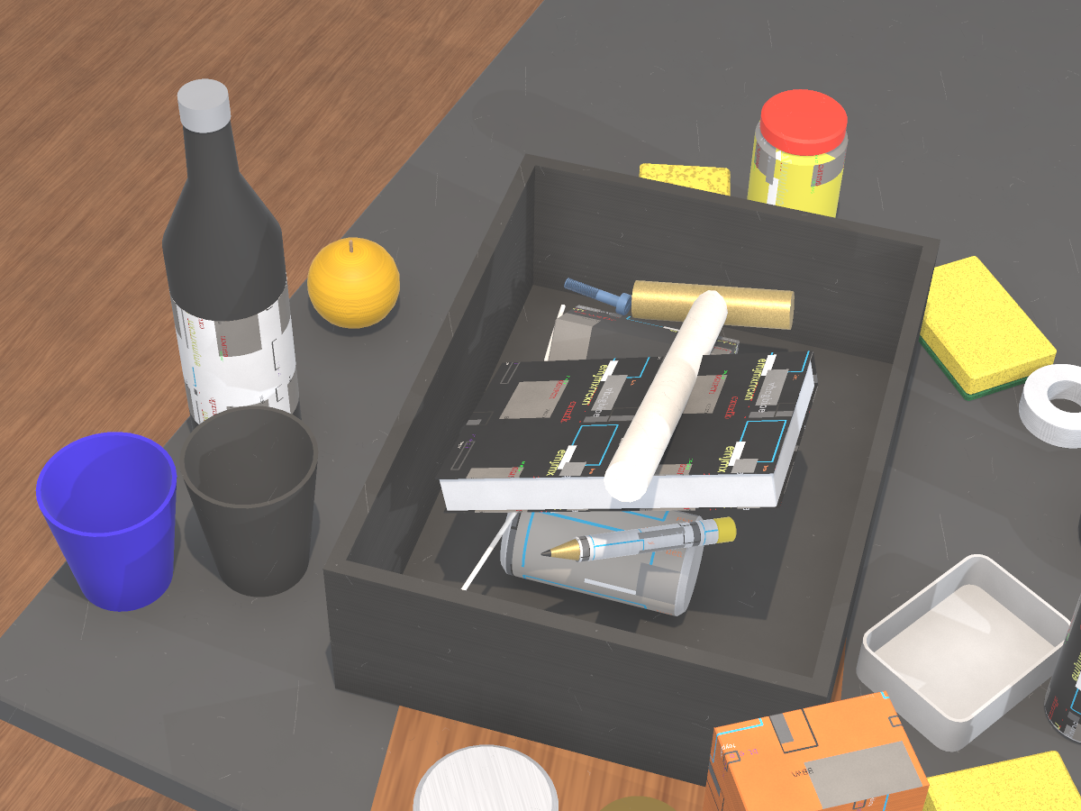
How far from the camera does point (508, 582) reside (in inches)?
51.28

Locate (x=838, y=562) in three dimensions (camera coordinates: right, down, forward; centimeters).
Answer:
(19.8, 10.5, 131.8)

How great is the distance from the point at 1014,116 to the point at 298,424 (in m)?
0.724

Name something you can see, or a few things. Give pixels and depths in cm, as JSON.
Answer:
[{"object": "hammer", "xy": [683, 365], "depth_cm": 123.6}, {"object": "cup", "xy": [108, 501], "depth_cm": 130.1}]

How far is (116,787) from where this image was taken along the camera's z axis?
2.067 meters

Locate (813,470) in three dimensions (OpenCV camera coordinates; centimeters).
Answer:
(18.9, 4.5, 137.4)

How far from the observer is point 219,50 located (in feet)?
9.643

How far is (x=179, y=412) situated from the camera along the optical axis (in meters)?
2.435

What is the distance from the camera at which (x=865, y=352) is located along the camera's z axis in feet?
4.748

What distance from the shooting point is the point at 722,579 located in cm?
130.7

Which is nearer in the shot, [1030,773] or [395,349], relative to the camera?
[1030,773]

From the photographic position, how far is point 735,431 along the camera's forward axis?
117.9 centimetres

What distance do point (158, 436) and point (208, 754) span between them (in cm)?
123.5

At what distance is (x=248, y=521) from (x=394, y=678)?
0.133 metres

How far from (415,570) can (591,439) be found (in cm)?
17.8

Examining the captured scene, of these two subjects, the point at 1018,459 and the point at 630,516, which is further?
the point at 1018,459

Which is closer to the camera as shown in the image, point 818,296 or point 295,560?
point 295,560

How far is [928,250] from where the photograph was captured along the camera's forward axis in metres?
1.358
